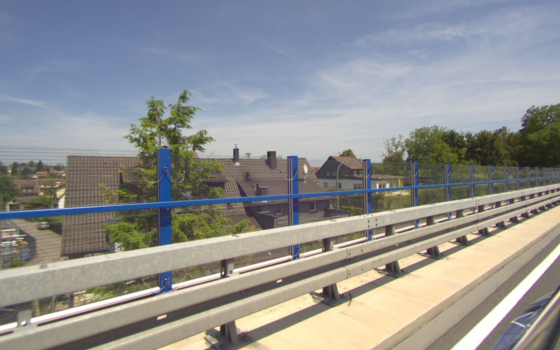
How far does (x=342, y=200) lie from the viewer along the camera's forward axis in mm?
46000

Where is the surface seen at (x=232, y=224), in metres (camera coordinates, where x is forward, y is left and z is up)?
(21.89, 3.41, -3.39)

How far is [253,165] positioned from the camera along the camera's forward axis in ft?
93.0

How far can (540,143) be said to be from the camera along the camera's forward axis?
5053cm

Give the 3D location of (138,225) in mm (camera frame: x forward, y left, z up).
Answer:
(9179, 4230, -1449)

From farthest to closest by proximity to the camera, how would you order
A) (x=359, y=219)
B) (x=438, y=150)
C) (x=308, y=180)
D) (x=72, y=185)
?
(x=359, y=219) > (x=438, y=150) > (x=308, y=180) > (x=72, y=185)

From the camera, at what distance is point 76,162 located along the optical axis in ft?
69.9

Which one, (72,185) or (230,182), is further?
(230,182)

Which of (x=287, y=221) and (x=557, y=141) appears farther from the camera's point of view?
(x=557, y=141)

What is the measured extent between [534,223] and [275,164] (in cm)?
2234

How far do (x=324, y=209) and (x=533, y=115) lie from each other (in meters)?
48.7

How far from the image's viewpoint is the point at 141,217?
378 inches

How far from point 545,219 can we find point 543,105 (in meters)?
59.3

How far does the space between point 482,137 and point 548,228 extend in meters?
43.0

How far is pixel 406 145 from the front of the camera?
79994 mm

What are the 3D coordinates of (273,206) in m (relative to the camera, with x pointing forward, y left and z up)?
(24.91, 0.55, -2.40)

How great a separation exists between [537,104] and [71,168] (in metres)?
67.5

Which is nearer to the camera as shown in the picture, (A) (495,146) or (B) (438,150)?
(B) (438,150)

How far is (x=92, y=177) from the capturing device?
68.9 ft

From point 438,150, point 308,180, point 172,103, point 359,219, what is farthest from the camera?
point 359,219

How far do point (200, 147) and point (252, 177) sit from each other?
711 inches

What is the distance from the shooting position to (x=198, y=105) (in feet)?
30.6

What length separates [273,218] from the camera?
21.5 m
